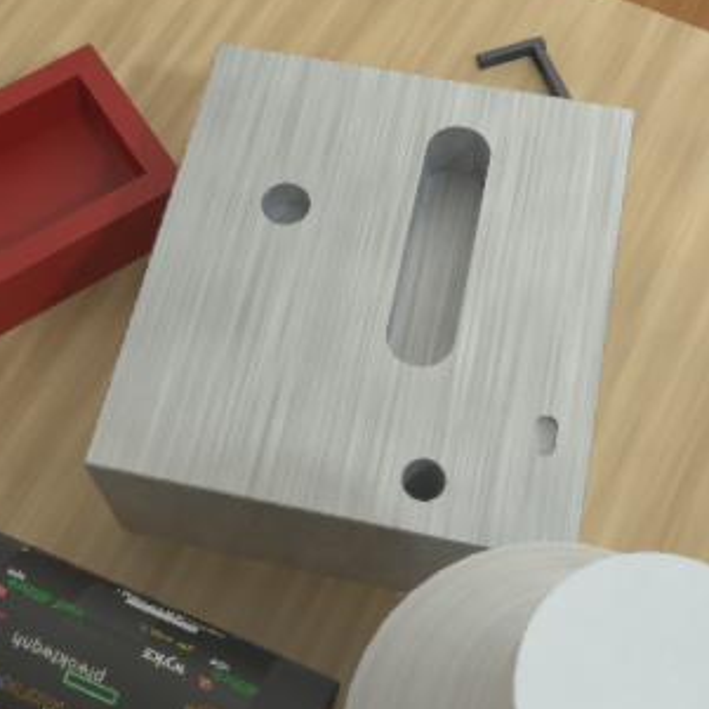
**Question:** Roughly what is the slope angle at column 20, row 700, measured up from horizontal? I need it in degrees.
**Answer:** 23 deg

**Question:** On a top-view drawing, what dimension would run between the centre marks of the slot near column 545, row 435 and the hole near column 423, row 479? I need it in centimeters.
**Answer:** 3.1 cm

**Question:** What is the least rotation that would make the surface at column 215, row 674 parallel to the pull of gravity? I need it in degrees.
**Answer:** 60 deg

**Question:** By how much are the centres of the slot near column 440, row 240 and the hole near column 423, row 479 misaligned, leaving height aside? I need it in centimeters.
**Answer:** 6.5 cm

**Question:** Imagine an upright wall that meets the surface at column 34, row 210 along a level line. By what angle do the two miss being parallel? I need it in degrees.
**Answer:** 90 deg

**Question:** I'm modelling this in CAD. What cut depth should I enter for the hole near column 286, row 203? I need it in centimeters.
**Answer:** 1.1 cm

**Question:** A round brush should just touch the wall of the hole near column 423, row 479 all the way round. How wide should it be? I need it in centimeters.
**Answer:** 1.1 cm

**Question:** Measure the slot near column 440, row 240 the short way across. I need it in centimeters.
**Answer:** 1.7 cm

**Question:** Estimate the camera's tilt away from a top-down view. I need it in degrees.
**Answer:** 24 deg

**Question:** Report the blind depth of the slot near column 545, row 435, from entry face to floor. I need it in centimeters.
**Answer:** 0.3 cm

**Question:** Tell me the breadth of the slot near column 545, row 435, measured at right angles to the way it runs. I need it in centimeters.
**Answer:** 0.5 cm

